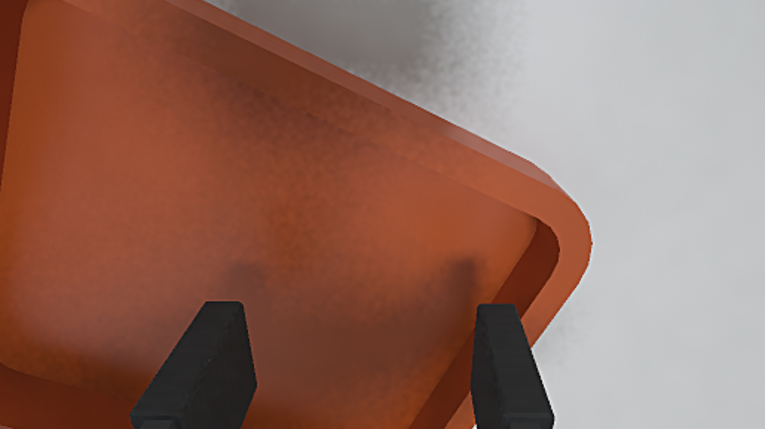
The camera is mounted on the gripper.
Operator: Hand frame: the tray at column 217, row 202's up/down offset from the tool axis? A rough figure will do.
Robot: up by 3 cm
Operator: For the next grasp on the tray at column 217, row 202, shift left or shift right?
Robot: left
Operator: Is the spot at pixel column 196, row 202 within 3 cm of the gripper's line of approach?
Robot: no
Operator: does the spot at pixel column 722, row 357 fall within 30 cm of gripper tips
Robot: yes
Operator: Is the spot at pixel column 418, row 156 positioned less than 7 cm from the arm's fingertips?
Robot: yes
